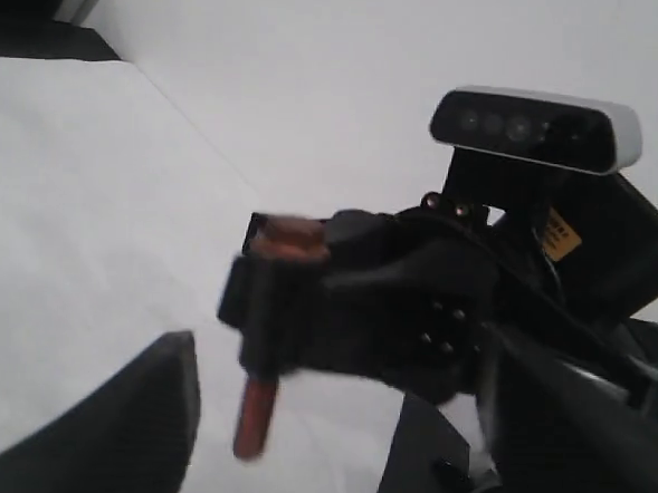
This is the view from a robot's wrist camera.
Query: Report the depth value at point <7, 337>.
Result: 38.4 centimetres.
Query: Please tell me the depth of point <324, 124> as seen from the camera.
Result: 65.4 centimetres.
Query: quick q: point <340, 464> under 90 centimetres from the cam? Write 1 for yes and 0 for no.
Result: 1
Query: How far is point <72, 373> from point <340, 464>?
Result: 26.6 centimetres.
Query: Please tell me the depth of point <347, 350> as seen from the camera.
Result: 17.6 centimetres.
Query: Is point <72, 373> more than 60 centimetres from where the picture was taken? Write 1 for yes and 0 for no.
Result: 0
